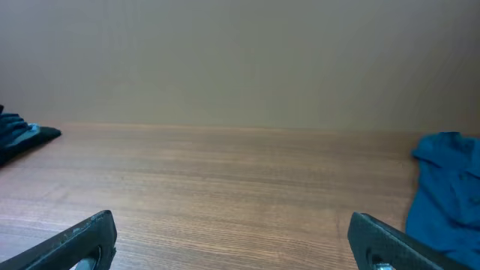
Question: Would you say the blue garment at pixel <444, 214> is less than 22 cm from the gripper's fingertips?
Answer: Nope

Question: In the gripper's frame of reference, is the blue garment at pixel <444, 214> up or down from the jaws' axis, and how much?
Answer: Down: 15.7 cm

